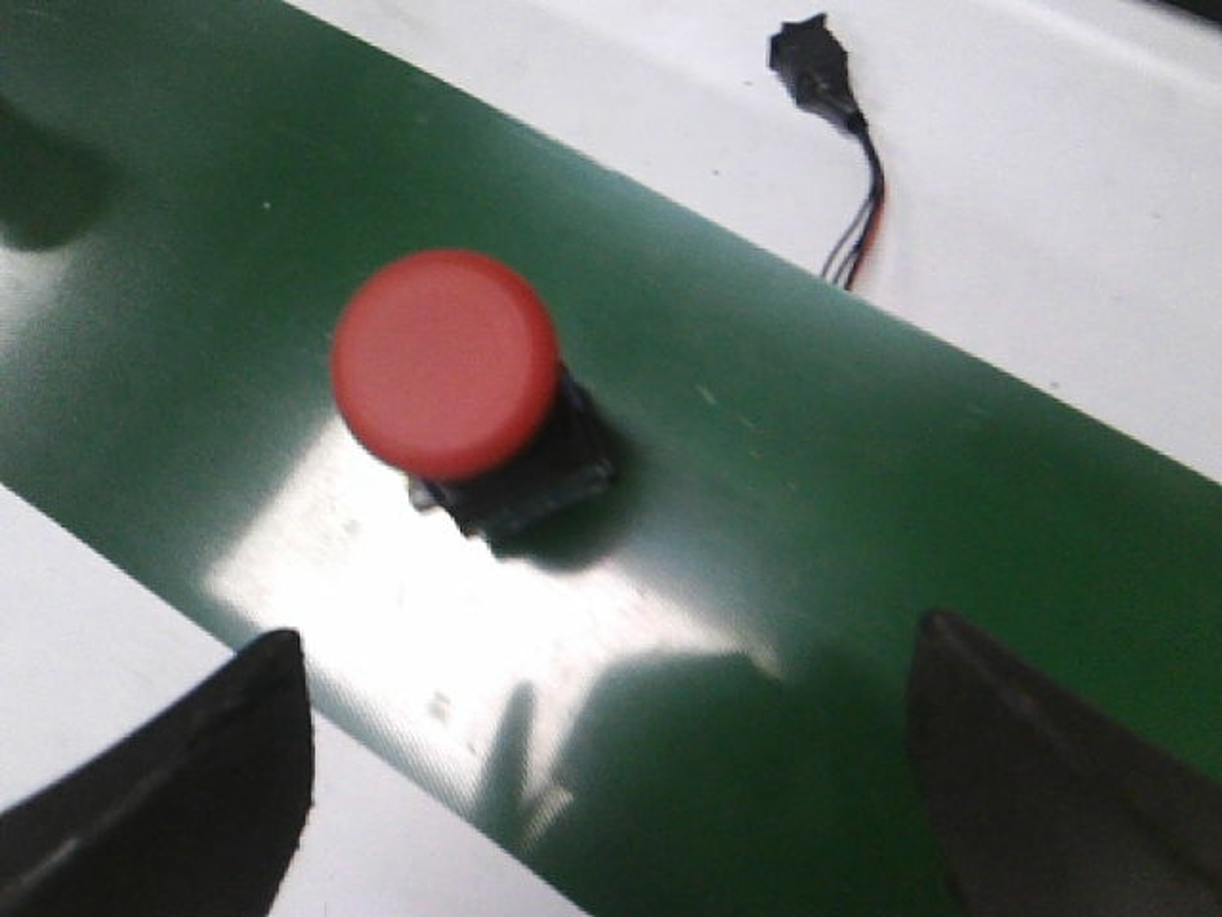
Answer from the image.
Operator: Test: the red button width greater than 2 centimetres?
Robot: yes
